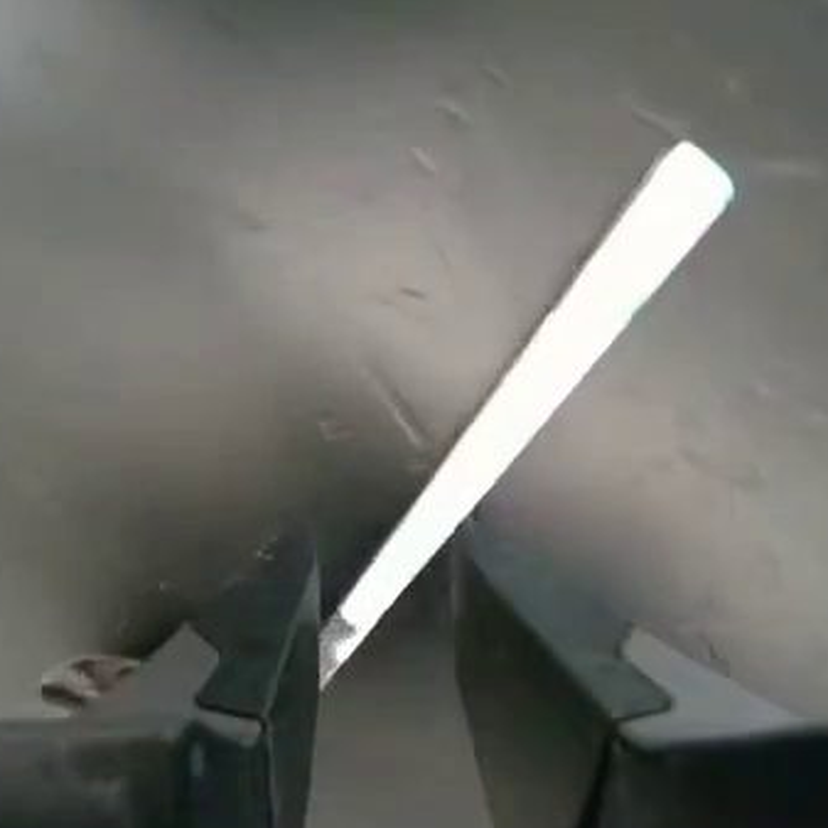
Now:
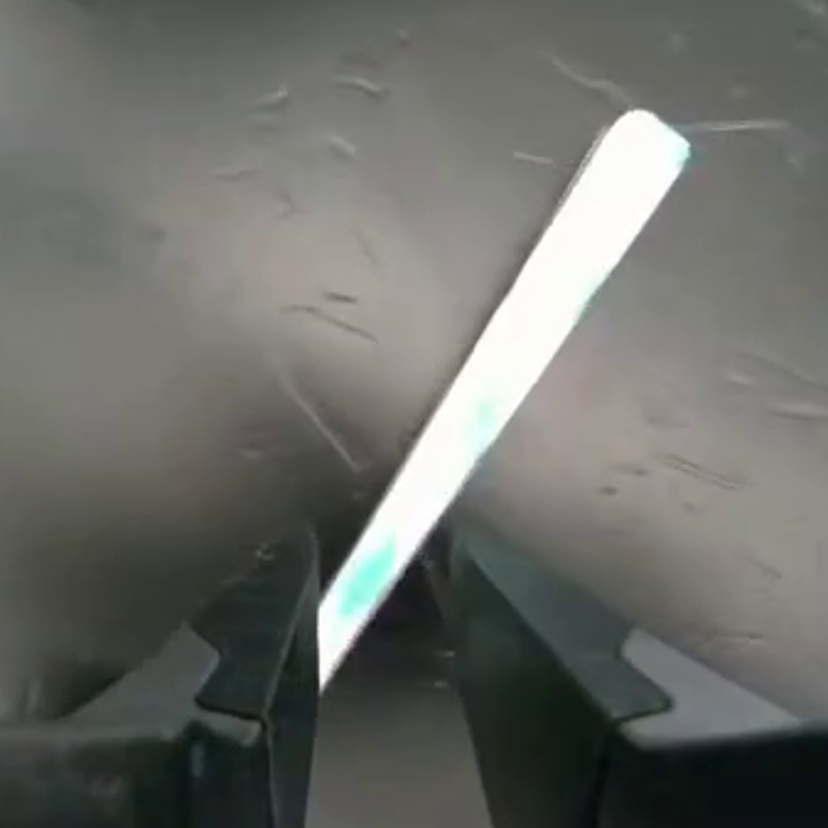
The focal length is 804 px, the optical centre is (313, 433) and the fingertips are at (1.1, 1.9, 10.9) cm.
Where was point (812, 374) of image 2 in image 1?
out of view
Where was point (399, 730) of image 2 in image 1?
[411, 716]
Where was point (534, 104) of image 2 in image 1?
[600, 133]
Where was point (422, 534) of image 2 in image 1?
[458, 520]
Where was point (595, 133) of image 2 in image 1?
[652, 160]
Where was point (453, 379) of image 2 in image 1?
[504, 376]
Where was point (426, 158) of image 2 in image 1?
[499, 175]
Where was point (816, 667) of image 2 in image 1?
[805, 657]
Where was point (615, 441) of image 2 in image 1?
[644, 440]
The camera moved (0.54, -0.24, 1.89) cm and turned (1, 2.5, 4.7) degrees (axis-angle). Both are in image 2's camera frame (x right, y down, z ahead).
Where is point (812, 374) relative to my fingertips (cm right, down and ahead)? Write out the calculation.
In image 1: out of view, so can't triangulate
Depth: about 13.0 cm
Right of the camera = (x - centre x) * depth / focal length = (812 - 313) * 13.0 / 804 = 8.1 cm
Down from the camera = (y - centre y) * depth / focal length = (374 - 433) * 13.0 / 804 = -1.0 cm
From the fingertips = (right, down, depth) - fingertips = (8.1, -1.0, 13.0) - (1.1, 1.9, 10.9) = (7.0, -2.9, 2.1) cm
Would the fingertips close on that exact spot? no
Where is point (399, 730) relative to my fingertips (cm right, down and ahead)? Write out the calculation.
In image 1: (411, 716)
Lens distortion: small
With the camera's turn undone = (411, 716) rotated by (-1, -2.5, -4.7) degrees = (400, 723)
Disparity in y = 723 - 730 = -7 px, too small to triangulate
Depth: about 12.9 cm
Right of the camera = (x - centre x) * depth / focal length = (399 - 313) * 12.9 / 804 = 1.4 cm
Down from the camera = (y - centre y) * depth / focal length = (730 - 433) * 12.9 / 804 = 4.8 cm
From the fingertips = (right, down, depth) - fingertips = (1.4, 4.8, 12.9) - (1.1, 1.9, 10.9) = (0.3, 2.9, 2.0) cm
Would the fingertips close on that exact spot? no
